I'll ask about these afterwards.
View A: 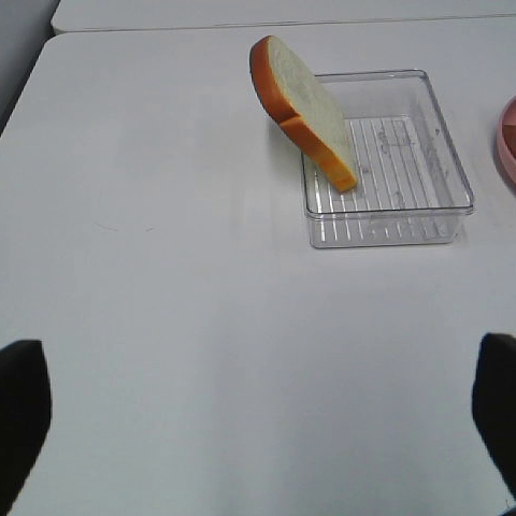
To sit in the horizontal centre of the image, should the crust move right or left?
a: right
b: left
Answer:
b: left
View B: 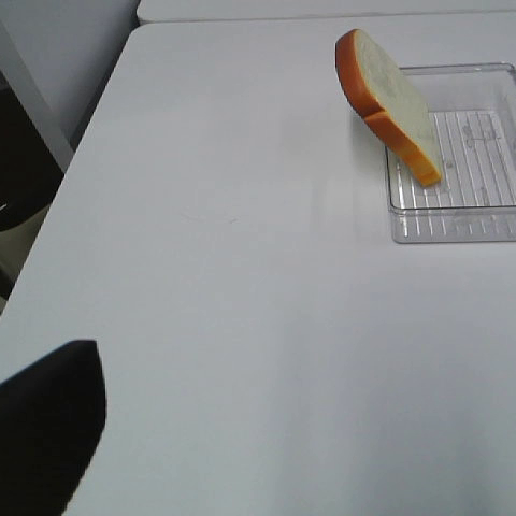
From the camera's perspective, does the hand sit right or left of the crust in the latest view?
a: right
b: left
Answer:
b: left
